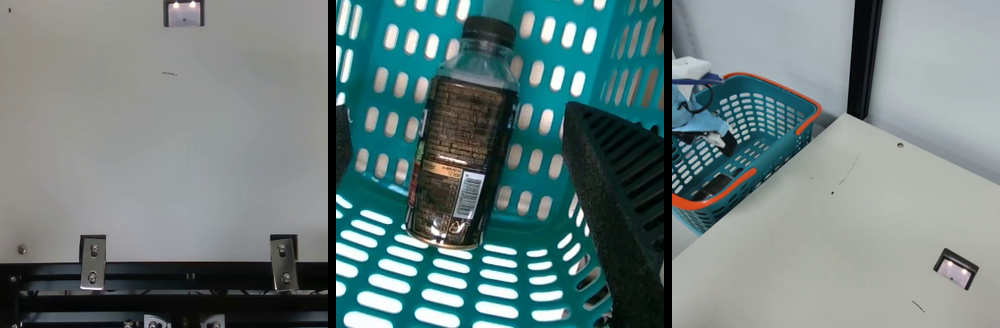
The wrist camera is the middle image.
> What's the z-distance of the coffee bottle near (462, 152) from the camera?
Somewhere near 0.250 m.
> So how long's the coffee bottle near (462, 152)?
around 0.159 m
> Jaw opening for the coffee bottle near (462, 152)?
0.060 m or so.
